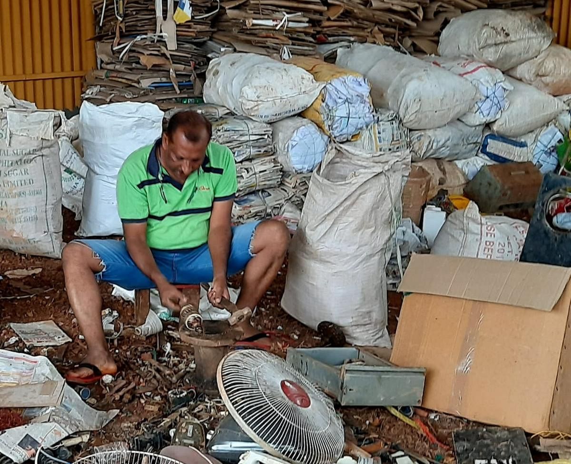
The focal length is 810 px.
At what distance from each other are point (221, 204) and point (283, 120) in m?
1.69

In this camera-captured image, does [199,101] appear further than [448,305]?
Yes

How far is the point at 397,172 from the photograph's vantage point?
3.36m

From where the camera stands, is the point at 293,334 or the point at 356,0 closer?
the point at 293,334

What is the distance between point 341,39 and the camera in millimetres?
5547

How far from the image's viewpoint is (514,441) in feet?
8.45

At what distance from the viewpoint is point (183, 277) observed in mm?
3275

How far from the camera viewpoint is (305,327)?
3588 millimetres

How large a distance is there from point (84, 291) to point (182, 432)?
78 centimetres

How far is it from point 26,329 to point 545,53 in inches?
155

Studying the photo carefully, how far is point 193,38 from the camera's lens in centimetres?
548

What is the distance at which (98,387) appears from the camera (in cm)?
294

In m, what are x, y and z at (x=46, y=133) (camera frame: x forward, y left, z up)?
(3.97, 1.17, 0.48)

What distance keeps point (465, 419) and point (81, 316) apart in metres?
1.43

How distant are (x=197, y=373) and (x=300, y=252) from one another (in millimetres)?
815

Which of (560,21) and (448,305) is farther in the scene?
(560,21)

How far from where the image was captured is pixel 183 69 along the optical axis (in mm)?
5379

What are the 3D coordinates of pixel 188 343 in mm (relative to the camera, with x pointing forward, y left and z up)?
(2947, 352, -405)

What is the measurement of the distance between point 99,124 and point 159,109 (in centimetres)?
39

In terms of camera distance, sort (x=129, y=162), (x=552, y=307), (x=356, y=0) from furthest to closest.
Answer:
(x=356, y=0), (x=129, y=162), (x=552, y=307)

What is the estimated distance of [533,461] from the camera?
2.53m

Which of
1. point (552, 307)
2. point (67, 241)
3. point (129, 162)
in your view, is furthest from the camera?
point (67, 241)

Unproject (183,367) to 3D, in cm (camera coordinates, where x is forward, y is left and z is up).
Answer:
(313, 39, -52)
